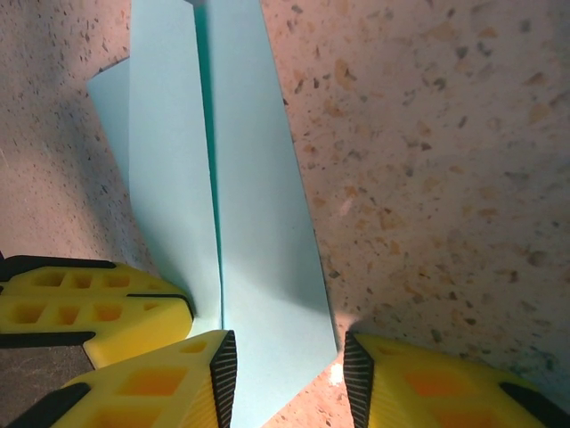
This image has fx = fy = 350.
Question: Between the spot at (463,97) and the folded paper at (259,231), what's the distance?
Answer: 6.2cm

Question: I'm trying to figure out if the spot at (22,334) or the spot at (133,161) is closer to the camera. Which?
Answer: the spot at (22,334)

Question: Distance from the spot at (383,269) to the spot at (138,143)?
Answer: 9.6cm

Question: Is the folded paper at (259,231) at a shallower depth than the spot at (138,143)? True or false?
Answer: true

